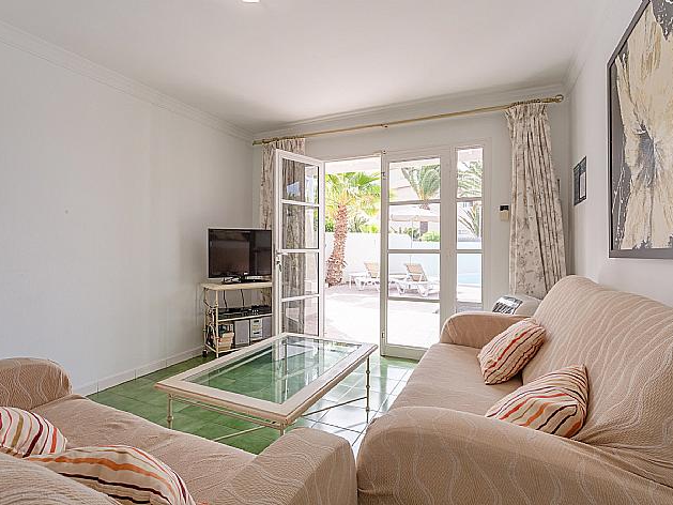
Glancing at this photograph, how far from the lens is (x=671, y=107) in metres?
1.33

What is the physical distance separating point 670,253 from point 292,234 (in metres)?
3.23

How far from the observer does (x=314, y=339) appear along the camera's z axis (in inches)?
116

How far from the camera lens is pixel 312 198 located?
424cm

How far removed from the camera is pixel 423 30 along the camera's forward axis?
2.48m

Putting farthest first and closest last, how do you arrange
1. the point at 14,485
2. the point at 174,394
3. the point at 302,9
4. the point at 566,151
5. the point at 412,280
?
the point at 412,280, the point at 566,151, the point at 302,9, the point at 174,394, the point at 14,485

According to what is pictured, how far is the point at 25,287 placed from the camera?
252 centimetres

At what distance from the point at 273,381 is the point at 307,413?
0.60 meters

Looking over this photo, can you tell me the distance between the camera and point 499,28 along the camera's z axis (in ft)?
8.11

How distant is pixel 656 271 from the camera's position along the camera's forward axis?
1.51 metres

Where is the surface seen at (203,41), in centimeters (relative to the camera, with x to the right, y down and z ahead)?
(-92, -147, 257)

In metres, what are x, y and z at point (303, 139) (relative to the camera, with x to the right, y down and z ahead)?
(-0.39, -1.31, 4.30)

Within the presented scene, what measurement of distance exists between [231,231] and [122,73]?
169 cm

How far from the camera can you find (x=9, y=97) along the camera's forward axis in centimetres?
241

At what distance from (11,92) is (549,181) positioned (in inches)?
161

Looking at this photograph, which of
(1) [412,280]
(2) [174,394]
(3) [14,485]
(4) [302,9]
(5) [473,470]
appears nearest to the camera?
(3) [14,485]

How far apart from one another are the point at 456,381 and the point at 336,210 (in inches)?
330

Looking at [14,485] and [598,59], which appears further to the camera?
[598,59]

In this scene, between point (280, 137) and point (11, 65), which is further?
point (280, 137)

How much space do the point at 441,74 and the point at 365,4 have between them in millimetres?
1153

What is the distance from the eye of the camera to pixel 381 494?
966 mm

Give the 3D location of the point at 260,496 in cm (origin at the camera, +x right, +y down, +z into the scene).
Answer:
(-15, 48, 73)
